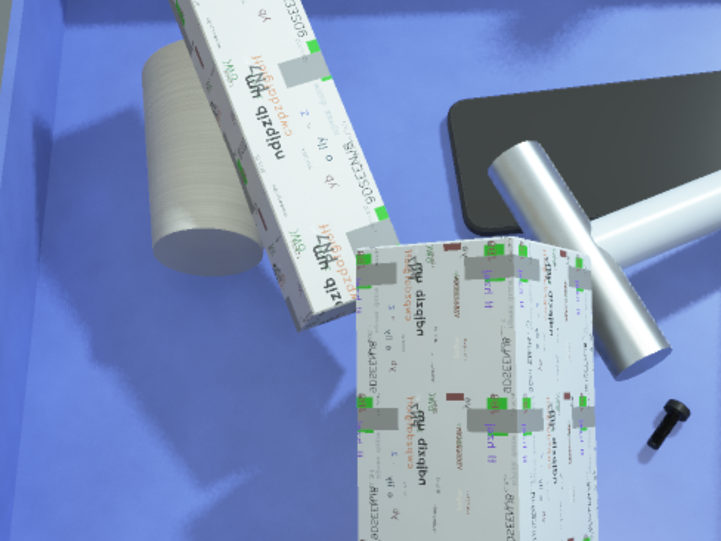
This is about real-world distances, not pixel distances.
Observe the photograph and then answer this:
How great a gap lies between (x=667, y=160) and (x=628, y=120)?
2.8 centimetres

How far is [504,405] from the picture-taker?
1.432 ft

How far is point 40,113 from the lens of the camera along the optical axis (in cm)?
60.1

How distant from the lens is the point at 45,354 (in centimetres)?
57.3

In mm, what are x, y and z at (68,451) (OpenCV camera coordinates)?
(-135, 84, 552)

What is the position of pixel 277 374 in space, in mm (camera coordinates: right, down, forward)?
(-39, 49, 568)

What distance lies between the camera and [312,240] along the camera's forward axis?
0.507 meters

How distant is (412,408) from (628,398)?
5.84 inches

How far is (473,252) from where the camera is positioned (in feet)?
1.468

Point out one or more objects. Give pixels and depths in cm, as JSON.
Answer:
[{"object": "phone", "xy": [610, 139], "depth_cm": 61.1}, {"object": "box", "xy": [274, 105], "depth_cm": 51.8}, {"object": "hammer", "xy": [650, 228], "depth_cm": 53.4}]

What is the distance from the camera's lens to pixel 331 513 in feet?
1.772

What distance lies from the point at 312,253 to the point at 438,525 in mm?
126

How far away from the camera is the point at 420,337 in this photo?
456 mm

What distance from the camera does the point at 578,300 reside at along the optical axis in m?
0.491
